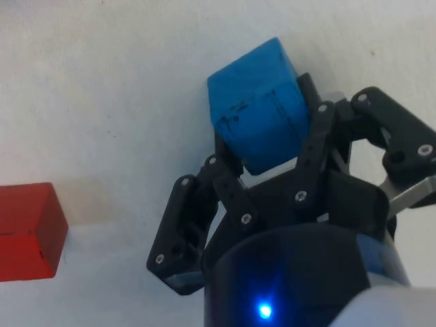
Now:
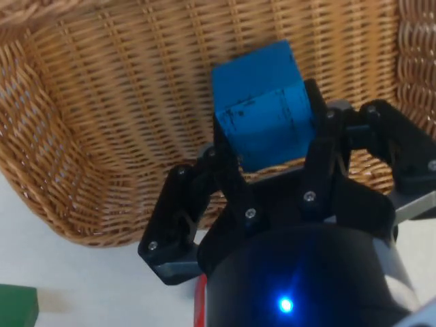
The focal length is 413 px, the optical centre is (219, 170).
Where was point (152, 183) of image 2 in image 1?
out of view
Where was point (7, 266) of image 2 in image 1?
out of view
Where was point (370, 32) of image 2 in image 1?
out of view
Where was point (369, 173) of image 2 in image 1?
out of view
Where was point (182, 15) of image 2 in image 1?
out of view
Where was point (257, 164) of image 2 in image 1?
moved
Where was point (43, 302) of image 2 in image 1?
out of view
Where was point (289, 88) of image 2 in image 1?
moved
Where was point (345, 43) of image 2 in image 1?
out of view
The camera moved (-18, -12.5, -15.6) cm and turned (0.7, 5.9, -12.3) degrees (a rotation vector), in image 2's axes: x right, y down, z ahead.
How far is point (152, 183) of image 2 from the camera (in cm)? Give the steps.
Same point in image 1: out of view, so can't triangulate
Depth by eye ≈ 33.3 cm
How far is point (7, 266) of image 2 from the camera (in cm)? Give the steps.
Same point in image 1: out of view, so can't triangulate
Depth by eye ≈ 42.9 cm
